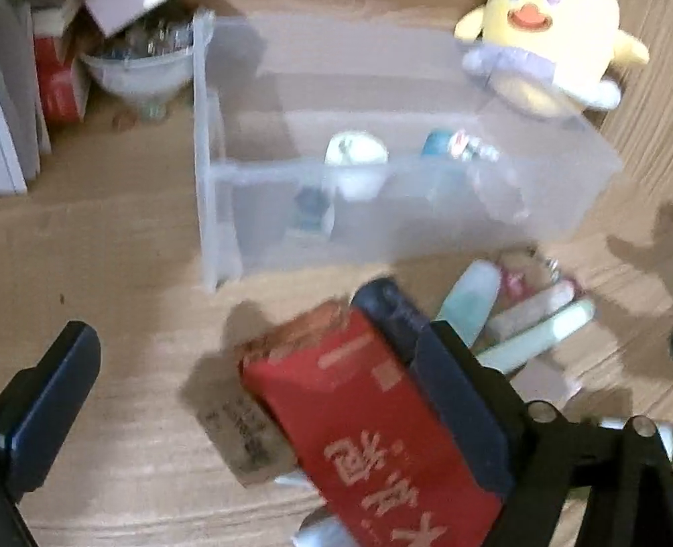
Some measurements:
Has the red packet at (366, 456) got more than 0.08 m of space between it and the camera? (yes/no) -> Yes.
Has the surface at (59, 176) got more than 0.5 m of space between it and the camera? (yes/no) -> No.
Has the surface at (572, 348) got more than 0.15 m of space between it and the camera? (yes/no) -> Yes.
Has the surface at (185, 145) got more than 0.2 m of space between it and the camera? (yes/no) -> Yes.
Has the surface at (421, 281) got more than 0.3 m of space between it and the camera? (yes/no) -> No.
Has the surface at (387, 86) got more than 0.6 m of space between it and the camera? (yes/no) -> No.
